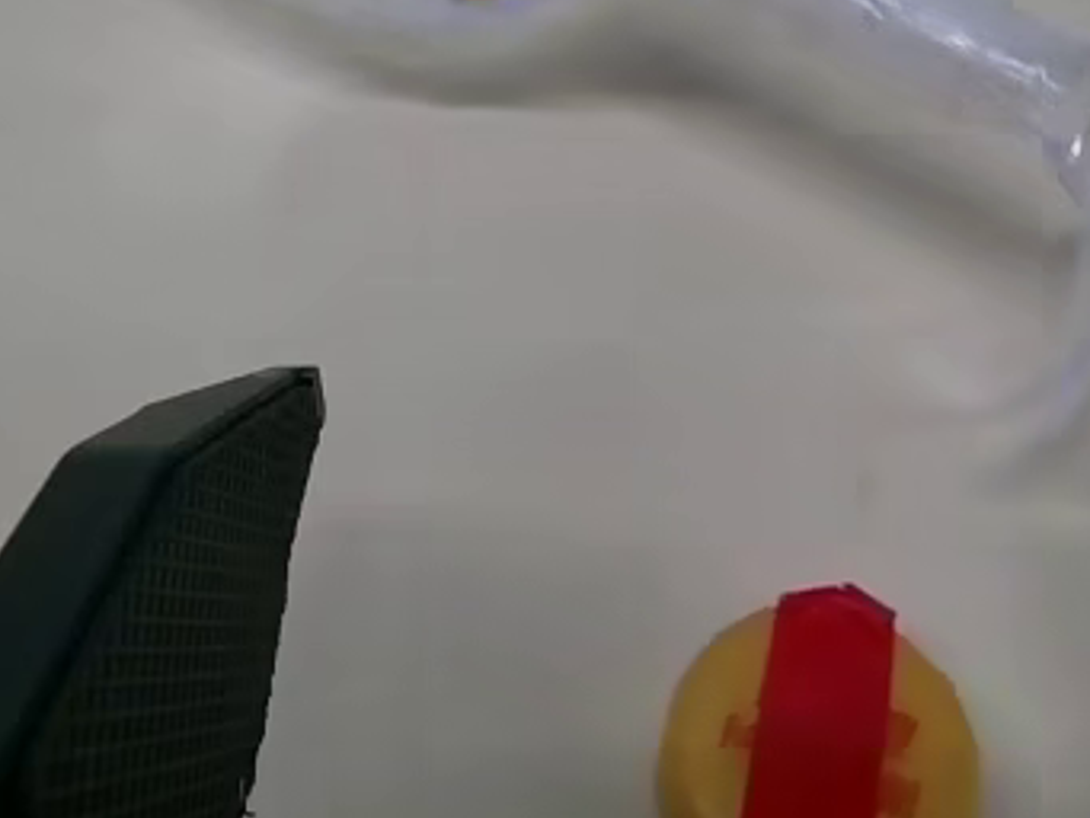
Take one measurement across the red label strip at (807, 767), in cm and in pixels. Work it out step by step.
Real size ≈ 1.1 cm
Endpoints: (748, 761), (882, 776)
Size in pixels = √((882 - 748)² + (776 - 761)²) = 135 px
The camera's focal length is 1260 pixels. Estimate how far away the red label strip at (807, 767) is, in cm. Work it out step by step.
Depth = focal length · real size / size in pixels = 1260 · 1.1 / 135 = 10.3 cm
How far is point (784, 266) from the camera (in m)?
0.156
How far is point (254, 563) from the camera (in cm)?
8.7
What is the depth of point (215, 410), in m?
0.084
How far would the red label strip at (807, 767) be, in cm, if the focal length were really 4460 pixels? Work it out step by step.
Depth = focal length · real size / size in pixels = 4460 · 1.1 / 135 = 36.3 cm
